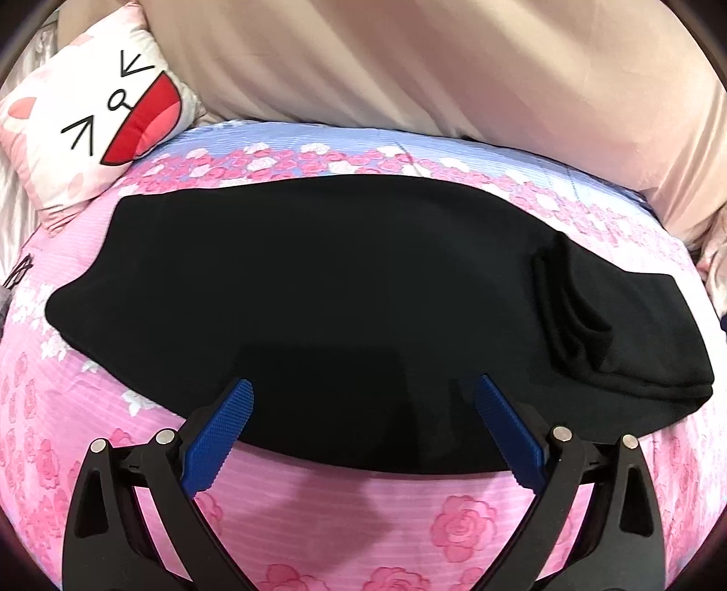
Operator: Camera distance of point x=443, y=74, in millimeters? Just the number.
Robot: 269
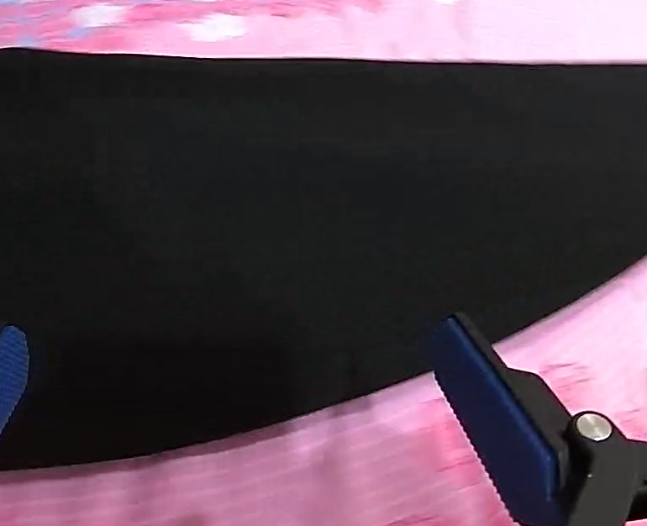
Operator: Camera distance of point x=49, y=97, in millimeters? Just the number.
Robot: 234
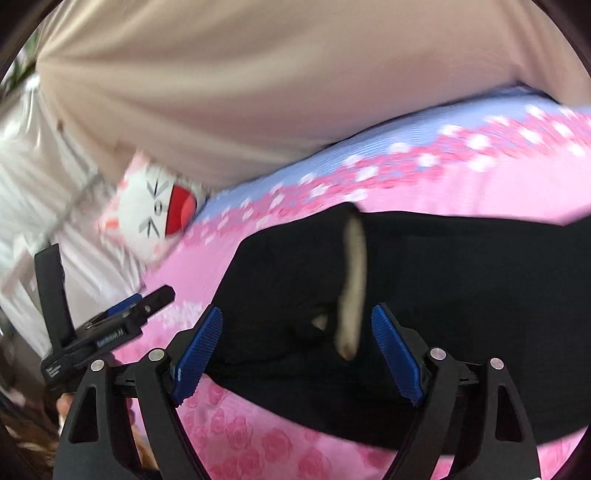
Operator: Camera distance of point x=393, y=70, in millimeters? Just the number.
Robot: 235
